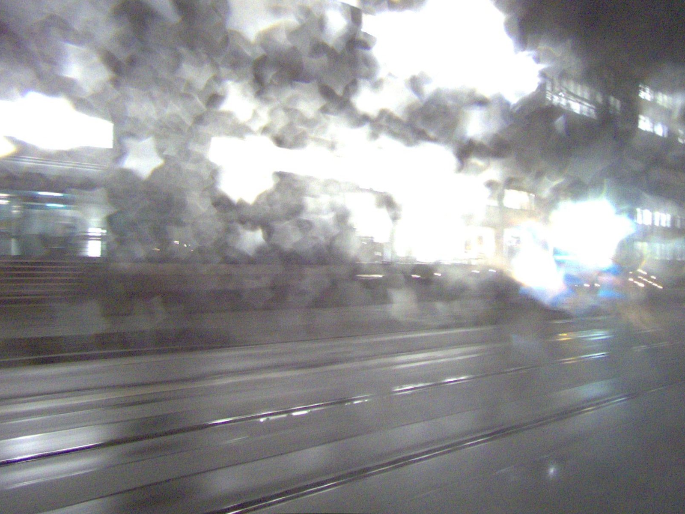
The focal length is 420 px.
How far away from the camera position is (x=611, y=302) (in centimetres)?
1718

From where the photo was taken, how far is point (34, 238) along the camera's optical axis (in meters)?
15.5

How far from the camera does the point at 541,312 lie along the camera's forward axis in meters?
13.5

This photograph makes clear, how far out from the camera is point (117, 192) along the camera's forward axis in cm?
1688

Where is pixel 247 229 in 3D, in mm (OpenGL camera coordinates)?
(-4633, 1295, -20291)

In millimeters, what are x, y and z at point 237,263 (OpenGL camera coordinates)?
(-4956, -287, -19722)

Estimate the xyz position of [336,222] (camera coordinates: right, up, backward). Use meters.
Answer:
(-0.34, 1.79, -22.98)

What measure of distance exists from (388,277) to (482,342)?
11.5 m

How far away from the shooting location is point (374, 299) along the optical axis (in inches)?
638

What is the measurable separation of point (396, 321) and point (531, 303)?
5.61 meters

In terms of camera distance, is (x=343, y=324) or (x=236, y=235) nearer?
(x=343, y=324)

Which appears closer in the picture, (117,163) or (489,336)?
(489,336)

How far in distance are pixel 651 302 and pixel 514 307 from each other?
319 inches

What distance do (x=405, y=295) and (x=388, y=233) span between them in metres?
10.2

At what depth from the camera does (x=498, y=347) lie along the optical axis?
8.03m

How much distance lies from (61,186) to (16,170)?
1.50 m

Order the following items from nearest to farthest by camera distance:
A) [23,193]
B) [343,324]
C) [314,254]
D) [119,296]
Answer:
[343,324] < [119,296] < [23,193] < [314,254]

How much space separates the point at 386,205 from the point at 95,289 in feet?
56.5

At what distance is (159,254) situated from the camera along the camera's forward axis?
17819 mm

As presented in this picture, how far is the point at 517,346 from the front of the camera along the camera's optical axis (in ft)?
26.6

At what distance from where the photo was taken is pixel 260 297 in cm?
1392

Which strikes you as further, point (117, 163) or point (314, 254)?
point (314, 254)

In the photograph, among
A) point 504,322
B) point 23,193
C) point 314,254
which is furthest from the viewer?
point 314,254
